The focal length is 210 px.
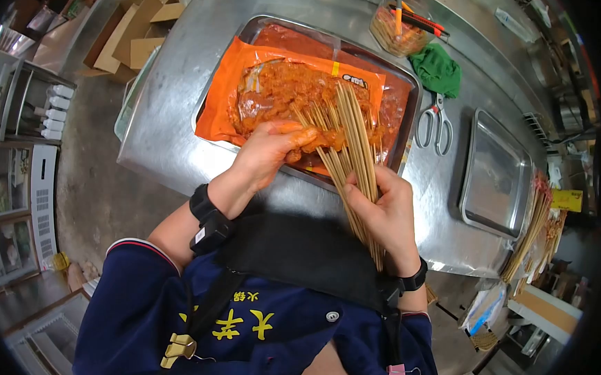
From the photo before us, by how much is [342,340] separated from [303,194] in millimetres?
274

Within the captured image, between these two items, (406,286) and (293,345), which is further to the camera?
(406,286)

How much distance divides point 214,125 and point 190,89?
0.417 feet

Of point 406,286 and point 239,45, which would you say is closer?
point 406,286

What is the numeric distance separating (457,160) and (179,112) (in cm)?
64.4

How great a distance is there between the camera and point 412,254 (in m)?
0.232

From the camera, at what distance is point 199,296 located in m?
0.160

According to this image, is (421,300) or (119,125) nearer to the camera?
(421,300)

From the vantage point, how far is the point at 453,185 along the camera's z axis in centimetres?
41.5

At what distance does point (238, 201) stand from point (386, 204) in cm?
18.2

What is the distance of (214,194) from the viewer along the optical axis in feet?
0.821

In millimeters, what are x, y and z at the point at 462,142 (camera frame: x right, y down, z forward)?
(411, -105, 415)

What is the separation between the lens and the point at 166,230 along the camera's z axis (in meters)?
0.262

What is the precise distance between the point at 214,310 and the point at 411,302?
0.286 metres

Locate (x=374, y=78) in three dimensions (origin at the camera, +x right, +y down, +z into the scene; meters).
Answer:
(0.142, -0.200, 0.344)

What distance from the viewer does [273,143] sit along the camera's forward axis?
24.9cm

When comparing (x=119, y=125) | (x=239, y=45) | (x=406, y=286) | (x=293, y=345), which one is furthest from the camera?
(x=119, y=125)

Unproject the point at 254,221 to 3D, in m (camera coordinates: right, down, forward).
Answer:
(-0.058, 0.045, 0.268)

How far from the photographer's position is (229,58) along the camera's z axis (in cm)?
33.1

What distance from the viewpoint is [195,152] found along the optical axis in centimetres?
37.8

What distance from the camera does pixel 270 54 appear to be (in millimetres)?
340

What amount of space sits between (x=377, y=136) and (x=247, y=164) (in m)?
0.212

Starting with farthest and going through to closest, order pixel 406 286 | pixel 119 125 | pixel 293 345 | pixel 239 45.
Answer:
pixel 119 125, pixel 239 45, pixel 406 286, pixel 293 345
